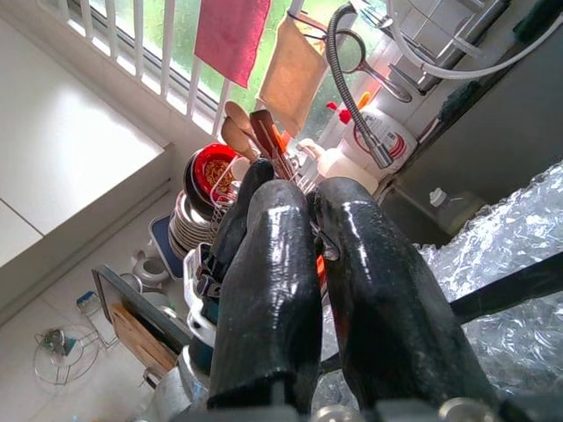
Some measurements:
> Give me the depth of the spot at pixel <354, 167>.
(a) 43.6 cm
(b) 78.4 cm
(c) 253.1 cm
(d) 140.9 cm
b
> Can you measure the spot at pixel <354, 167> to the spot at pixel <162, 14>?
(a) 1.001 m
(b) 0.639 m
b
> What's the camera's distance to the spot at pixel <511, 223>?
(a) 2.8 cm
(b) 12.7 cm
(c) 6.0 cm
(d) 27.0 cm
b
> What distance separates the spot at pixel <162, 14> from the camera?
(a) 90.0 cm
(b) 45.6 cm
a
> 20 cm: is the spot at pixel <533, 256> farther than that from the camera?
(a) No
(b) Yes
a
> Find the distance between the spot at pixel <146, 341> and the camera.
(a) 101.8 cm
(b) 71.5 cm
b
